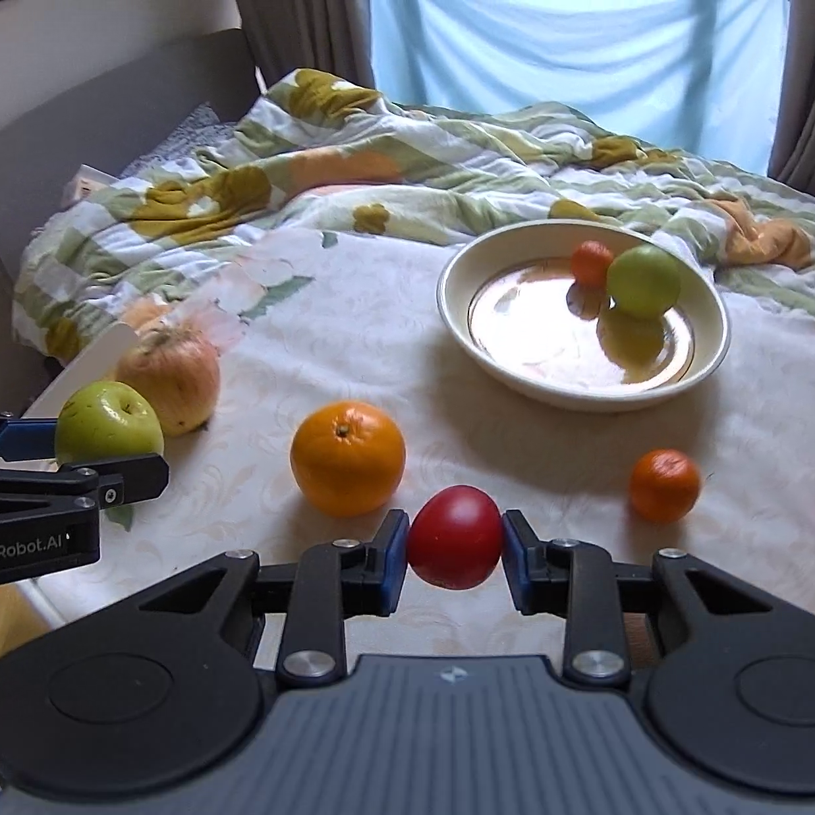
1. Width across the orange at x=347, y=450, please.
Somewhere near 55 mm.
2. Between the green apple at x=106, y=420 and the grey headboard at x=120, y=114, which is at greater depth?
The grey headboard is further.
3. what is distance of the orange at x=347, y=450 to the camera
It's 217 mm away.
